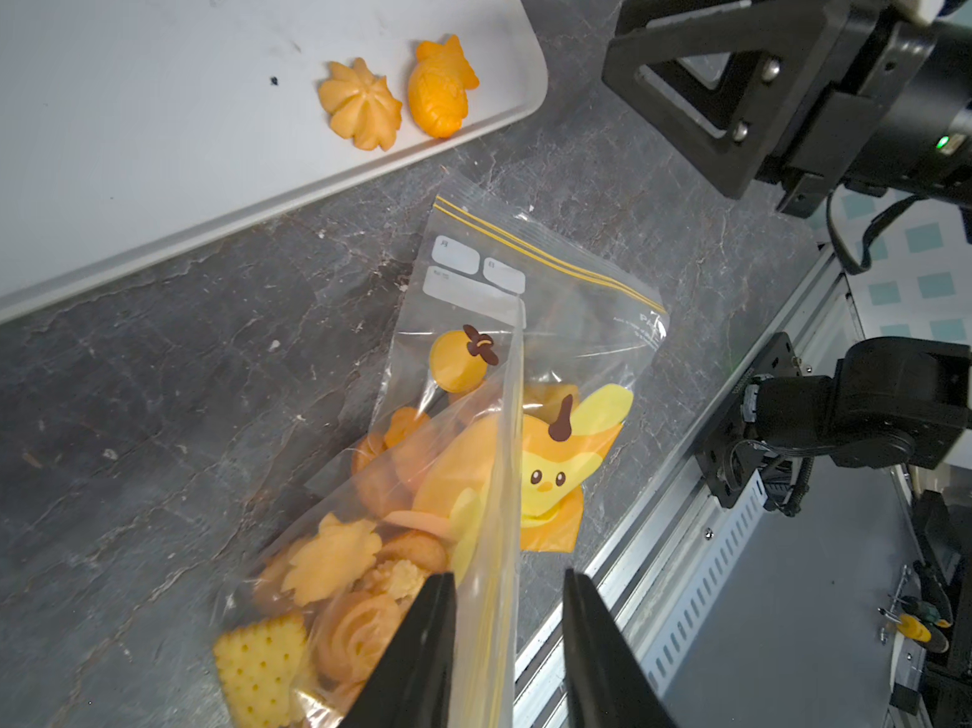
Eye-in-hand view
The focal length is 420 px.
For the jaws to point directly at the yellow zip strip at [530, 253], the camera frame direction is up.
For the jaws to point directly at the white tray at [102, 133], the camera frame direction is up.
For the jaws to point directly at the ziploc bag at [310, 616], the camera frame direction is down.
In the left-right direction, the yellow zip strip at [530, 253] is displaced from the claw by 0.017 m to the right.
Depth-wise, along the approach, the ziploc bag at [310, 616] lies in front of the fingers by 0.047 m.
To reach the white tray at [102, 133], the hand has to go left.
